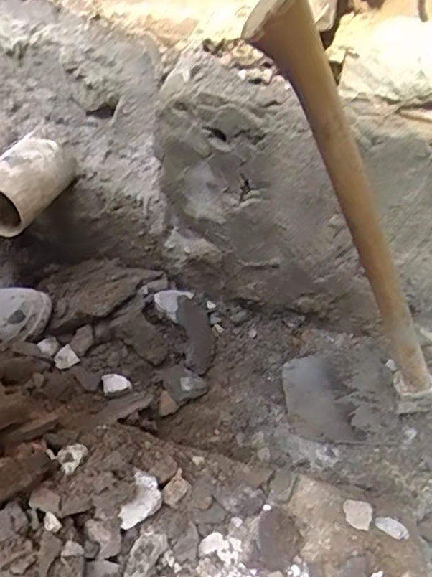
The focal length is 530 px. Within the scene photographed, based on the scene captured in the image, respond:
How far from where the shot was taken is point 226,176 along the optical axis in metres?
0.731

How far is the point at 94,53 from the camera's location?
75.9cm

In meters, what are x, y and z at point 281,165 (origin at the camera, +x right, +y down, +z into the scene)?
(0.085, -0.157, 0.686)

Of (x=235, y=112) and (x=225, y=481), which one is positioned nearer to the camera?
(x=225, y=481)

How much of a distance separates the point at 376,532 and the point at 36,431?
14.63 inches

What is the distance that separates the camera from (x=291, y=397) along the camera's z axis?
0.746 m

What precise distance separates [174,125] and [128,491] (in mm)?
461

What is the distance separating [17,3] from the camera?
0.755m

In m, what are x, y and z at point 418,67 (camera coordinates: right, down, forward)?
(0.209, -0.226, 0.551)

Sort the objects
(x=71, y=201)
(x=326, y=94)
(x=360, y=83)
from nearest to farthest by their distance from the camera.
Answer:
(x=326, y=94) < (x=360, y=83) < (x=71, y=201)

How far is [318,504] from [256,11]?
1.495 feet

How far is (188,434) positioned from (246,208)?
0.330 metres

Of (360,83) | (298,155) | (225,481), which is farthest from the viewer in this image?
(298,155)

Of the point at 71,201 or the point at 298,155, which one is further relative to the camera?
the point at 71,201

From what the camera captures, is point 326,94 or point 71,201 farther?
point 71,201

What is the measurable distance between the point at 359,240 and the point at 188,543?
34.2cm

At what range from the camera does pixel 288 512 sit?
53.3 cm

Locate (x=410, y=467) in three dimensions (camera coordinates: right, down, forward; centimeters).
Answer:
(25.7, 23.6, 67.0)

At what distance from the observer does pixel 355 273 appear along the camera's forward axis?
75.2 cm

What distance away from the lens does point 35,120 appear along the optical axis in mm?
826

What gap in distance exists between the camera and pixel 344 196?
0.476 meters

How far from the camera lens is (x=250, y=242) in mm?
783

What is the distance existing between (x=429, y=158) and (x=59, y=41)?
1.703ft
